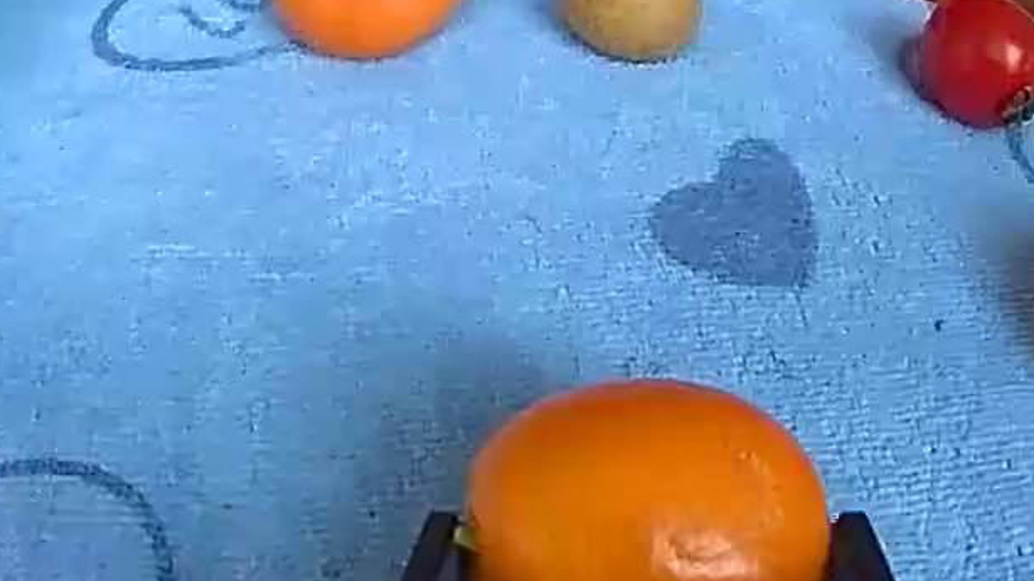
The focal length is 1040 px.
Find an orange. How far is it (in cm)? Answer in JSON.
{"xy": [645, 522], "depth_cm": 10.1}
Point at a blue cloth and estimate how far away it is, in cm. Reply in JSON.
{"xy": [93, 362], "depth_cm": 14.5}
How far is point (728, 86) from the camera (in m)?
0.209
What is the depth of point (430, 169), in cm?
18.2
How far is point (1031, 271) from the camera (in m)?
0.185
